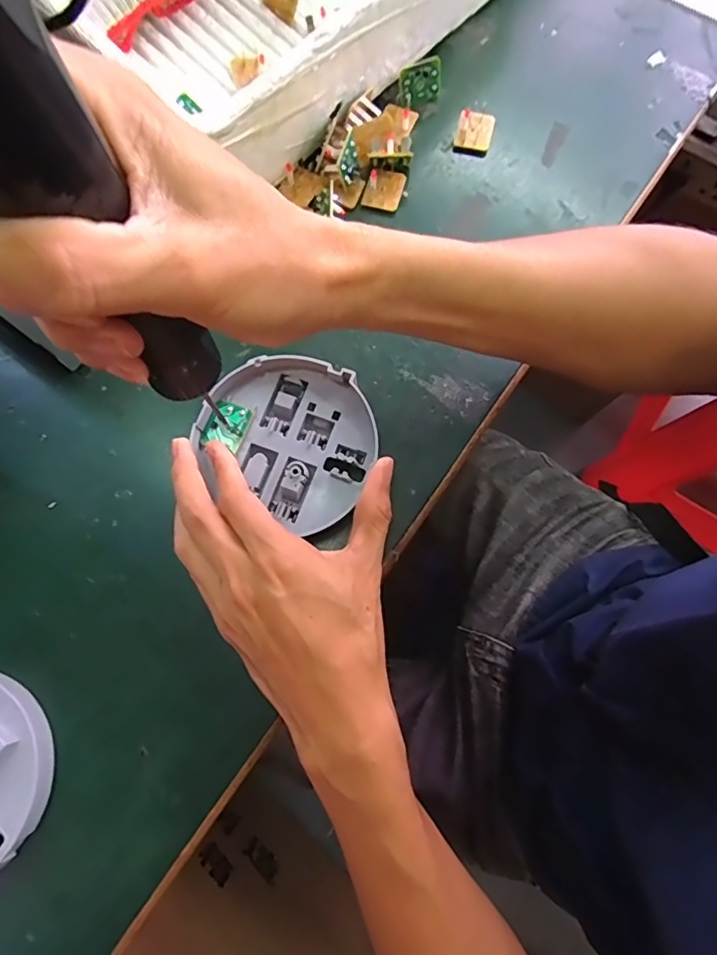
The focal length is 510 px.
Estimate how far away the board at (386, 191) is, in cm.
34.5
